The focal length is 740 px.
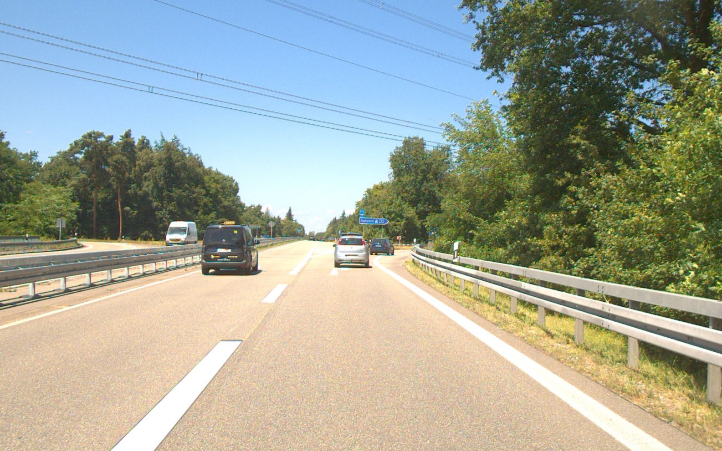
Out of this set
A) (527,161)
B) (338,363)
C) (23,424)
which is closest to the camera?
(23,424)

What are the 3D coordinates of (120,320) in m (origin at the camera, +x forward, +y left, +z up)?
(12.92, 4.24, -1.60)

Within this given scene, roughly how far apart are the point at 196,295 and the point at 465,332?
28.4 ft

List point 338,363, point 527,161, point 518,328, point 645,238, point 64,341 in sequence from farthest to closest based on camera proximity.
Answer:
1. point 527,161
2. point 518,328
3. point 645,238
4. point 64,341
5. point 338,363

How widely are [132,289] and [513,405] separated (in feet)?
49.8

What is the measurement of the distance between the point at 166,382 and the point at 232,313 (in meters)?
6.45

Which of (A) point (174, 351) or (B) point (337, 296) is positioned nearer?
(A) point (174, 351)

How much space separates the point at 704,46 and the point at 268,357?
8.50 m

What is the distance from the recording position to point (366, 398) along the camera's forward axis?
692cm

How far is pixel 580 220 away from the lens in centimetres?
2231

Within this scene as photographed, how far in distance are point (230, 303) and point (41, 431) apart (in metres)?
10.5

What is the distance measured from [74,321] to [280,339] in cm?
433

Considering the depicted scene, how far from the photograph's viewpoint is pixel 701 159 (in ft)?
31.3

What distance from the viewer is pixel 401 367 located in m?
8.55

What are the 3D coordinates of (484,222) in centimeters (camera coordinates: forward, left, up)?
(3171, -532, 12)

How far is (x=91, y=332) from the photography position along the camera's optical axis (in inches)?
447

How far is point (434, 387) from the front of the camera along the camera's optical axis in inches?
294

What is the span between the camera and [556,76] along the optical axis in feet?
76.9

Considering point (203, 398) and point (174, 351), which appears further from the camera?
point (174, 351)

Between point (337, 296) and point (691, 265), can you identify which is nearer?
point (691, 265)

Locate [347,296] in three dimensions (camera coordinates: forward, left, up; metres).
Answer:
(18.12, 0.34, -1.68)

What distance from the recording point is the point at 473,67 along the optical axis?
25255 millimetres

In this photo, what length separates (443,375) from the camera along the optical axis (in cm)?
818
